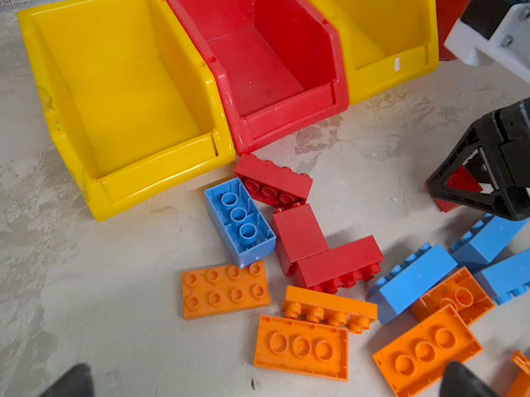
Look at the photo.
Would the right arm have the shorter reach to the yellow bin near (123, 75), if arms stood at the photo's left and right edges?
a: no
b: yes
a
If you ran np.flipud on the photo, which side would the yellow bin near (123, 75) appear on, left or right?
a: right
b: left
b
